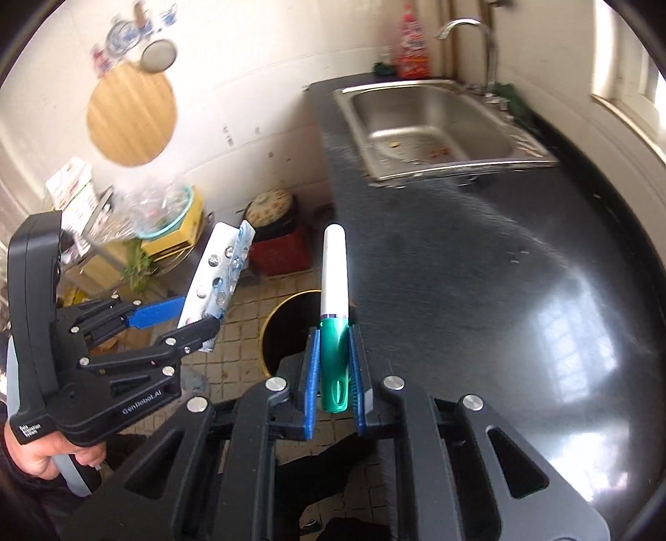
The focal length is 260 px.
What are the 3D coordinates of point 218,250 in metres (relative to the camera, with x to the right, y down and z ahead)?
(-0.103, -0.020, 0.210)

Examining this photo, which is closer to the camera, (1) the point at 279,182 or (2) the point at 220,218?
(1) the point at 279,182

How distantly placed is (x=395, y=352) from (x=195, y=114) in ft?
3.511

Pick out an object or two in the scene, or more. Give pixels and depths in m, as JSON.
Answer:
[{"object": "pack", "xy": [217, 271], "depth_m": 0.206}, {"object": "white marker", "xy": [334, 275], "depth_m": 0.136}]

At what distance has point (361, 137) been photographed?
1.431 ft

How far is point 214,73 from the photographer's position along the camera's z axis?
64.0 cm

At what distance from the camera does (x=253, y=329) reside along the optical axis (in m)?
1.148

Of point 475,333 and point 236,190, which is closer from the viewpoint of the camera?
point 475,333

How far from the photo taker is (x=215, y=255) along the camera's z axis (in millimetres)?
208

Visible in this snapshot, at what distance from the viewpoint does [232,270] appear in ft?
0.707

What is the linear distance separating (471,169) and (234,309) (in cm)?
119.6

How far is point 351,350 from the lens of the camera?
101 mm

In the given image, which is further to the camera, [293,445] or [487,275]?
[293,445]

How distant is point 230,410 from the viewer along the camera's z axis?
0.223 ft

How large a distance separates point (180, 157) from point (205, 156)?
0.125 m

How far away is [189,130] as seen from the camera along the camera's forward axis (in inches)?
31.87

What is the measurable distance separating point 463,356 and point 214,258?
0.250 metres

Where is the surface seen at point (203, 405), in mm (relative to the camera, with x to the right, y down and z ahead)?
(-39, 40, 62)
